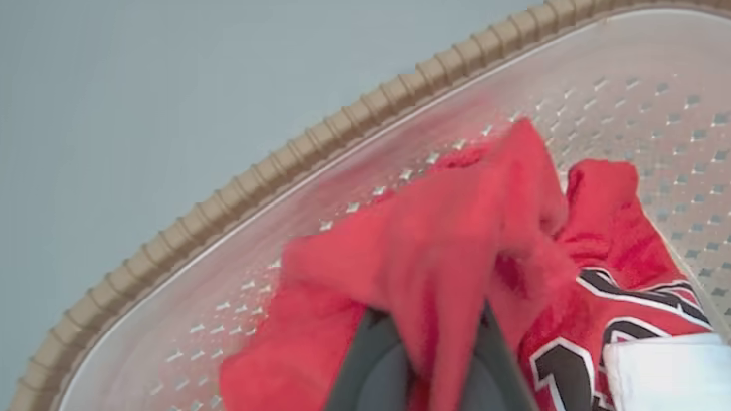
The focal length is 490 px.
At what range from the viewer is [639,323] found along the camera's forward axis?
19.0cm

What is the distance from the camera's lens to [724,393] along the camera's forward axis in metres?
0.171

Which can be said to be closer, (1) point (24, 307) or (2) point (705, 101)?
(2) point (705, 101)

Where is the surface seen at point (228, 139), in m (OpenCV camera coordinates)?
(-0.090, -0.044, 0.338)

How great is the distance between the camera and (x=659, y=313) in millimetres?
191

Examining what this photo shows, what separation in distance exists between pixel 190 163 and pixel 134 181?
0.129 ft

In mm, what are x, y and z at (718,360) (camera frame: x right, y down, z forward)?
(139, 61, 176)

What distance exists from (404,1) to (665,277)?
0.792 ft

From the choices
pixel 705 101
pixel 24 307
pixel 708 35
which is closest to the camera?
pixel 708 35

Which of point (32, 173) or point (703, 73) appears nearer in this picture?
point (703, 73)

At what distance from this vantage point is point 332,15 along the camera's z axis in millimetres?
345

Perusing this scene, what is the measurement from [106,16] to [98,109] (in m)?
0.071

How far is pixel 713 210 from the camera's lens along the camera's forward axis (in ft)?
0.705

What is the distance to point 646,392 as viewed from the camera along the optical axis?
0.576 feet

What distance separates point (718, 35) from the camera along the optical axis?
0.155 metres

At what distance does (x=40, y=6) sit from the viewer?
1.253 ft

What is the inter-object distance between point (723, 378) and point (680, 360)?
0.018 meters

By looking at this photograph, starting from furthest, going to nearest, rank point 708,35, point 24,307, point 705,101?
point 24,307
point 705,101
point 708,35

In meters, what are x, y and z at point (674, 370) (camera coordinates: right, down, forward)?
(0.121, 0.065, 0.177)

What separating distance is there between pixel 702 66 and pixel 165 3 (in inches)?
13.50

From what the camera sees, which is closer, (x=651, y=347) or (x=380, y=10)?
(x=651, y=347)

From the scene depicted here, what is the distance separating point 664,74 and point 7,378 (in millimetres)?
410

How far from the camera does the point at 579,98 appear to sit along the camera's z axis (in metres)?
0.176
